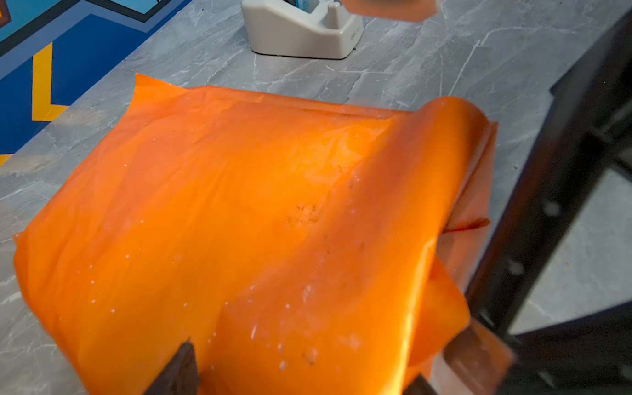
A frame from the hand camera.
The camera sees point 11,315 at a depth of 21 cm.
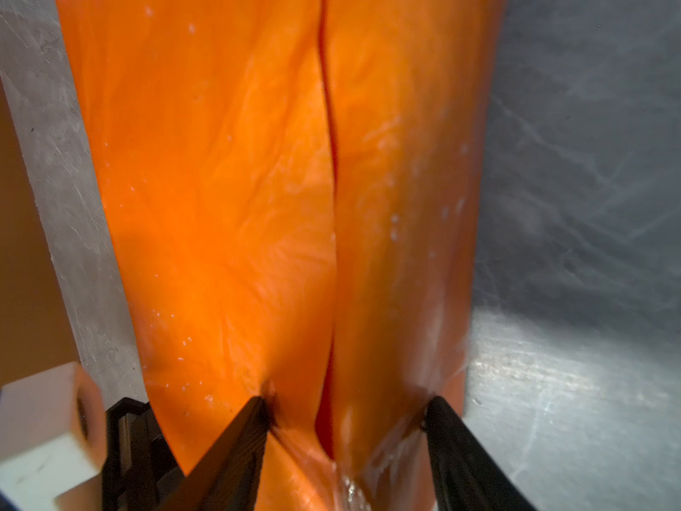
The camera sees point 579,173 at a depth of 10 cm.
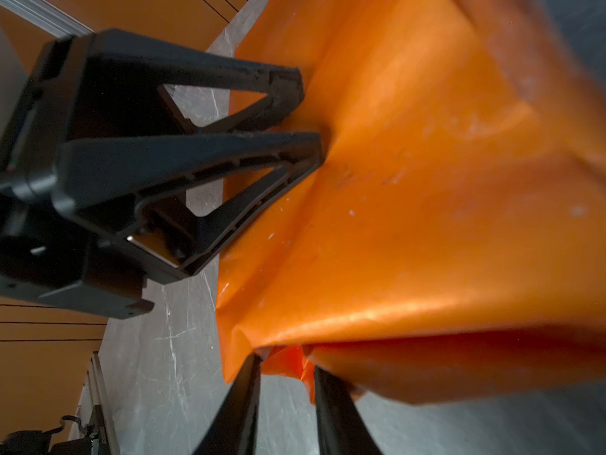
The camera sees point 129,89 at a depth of 10 cm.
